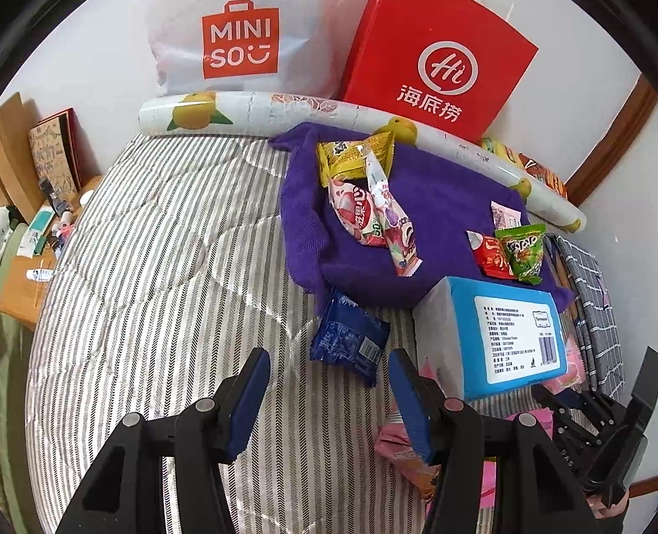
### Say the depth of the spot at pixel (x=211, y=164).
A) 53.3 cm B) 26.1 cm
B

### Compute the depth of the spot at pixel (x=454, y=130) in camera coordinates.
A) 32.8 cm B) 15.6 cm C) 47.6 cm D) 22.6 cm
A

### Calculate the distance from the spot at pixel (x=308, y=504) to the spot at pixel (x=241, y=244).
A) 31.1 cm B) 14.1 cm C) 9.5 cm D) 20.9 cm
D

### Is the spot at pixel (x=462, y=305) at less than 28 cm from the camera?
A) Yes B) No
A

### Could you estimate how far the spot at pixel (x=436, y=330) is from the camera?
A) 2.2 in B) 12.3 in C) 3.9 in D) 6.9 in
D

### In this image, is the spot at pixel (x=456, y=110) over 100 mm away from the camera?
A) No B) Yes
B

